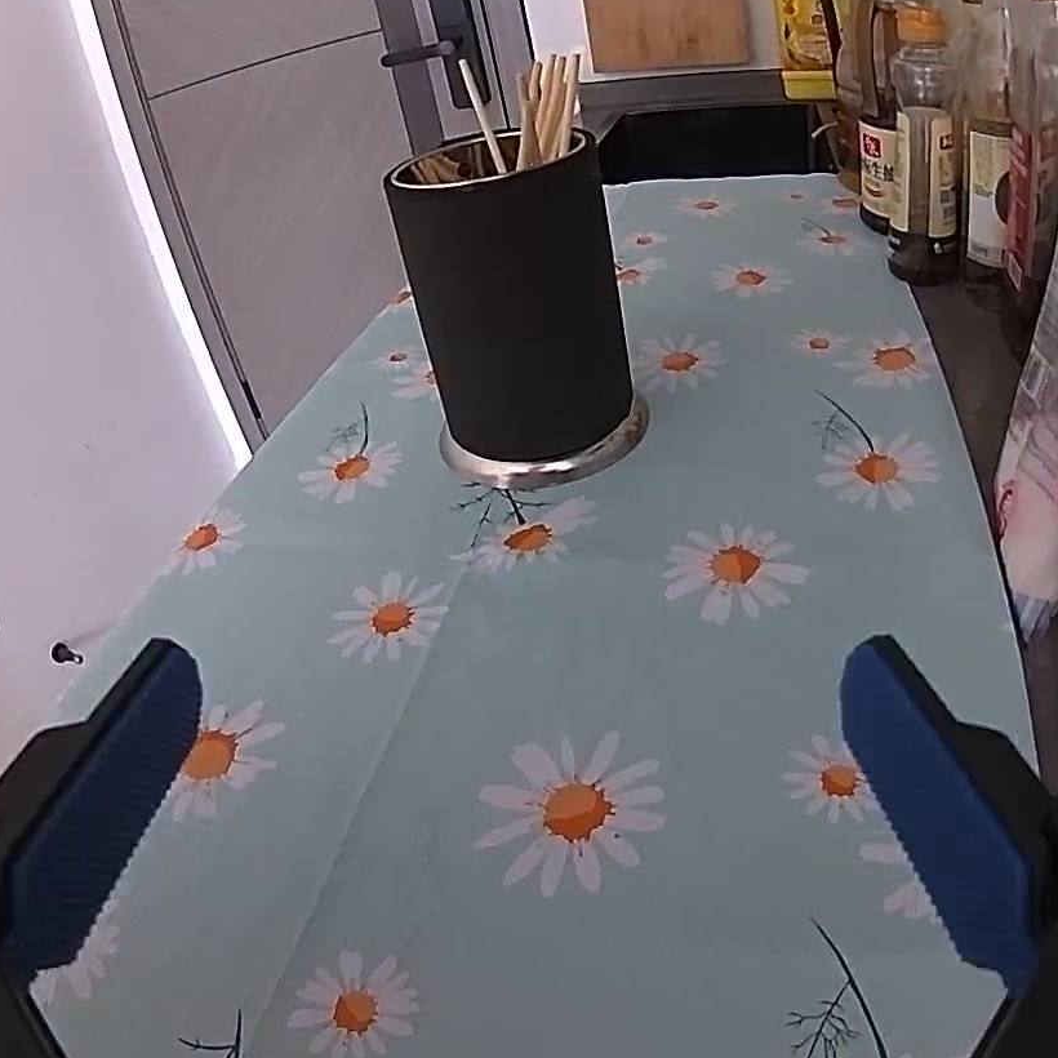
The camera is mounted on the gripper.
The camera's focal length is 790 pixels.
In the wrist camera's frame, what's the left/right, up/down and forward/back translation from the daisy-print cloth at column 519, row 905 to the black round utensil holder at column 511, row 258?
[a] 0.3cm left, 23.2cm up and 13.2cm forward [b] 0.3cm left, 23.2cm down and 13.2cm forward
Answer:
a
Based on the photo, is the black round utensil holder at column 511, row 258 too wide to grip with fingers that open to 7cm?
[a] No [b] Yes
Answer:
b
